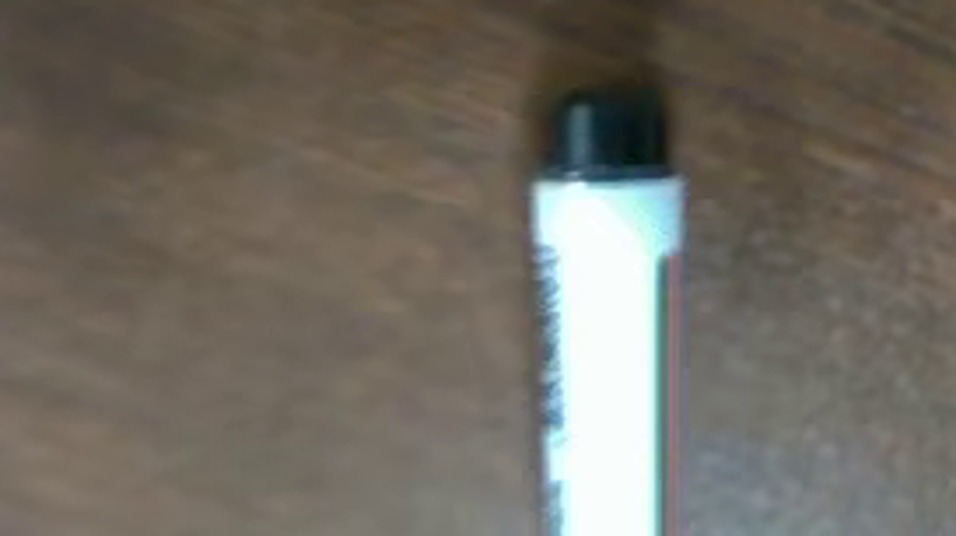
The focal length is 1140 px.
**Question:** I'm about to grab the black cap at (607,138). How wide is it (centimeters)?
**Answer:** 1.2 centimeters

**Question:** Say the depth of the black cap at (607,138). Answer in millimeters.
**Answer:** 119 millimeters

